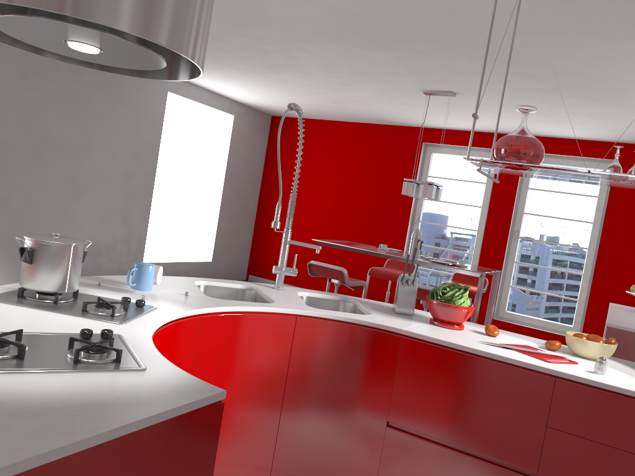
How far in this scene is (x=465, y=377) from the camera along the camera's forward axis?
2.17 m

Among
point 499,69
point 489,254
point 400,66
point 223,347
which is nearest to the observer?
point 223,347

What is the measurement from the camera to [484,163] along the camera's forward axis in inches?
92.2

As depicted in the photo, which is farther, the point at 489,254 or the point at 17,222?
the point at 489,254

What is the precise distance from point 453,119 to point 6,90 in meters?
4.69

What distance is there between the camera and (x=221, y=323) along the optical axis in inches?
85.0

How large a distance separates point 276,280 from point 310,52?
2592 millimetres

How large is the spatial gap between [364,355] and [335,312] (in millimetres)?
223

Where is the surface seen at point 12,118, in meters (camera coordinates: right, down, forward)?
(-2.80, -1.10, 5.05)

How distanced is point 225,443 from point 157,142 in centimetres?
503

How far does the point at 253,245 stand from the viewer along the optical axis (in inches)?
340

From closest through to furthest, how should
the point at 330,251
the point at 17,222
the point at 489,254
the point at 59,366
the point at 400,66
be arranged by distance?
the point at 59,366 → the point at 400,66 → the point at 17,222 → the point at 489,254 → the point at 330,251

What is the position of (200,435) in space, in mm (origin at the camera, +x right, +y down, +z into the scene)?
(-256, 432, 1203)

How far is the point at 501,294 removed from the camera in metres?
6.92

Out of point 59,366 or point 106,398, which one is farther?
point 59,366

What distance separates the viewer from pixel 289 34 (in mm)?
4237

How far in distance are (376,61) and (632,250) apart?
12.4 ft

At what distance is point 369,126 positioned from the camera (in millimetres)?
7743

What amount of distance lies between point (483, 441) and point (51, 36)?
200 centimetres

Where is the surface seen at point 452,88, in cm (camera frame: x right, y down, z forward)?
(125, -138, 506)

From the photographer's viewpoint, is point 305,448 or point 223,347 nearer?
point 223,347

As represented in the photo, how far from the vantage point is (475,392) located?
2.15 metres

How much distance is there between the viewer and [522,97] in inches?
196
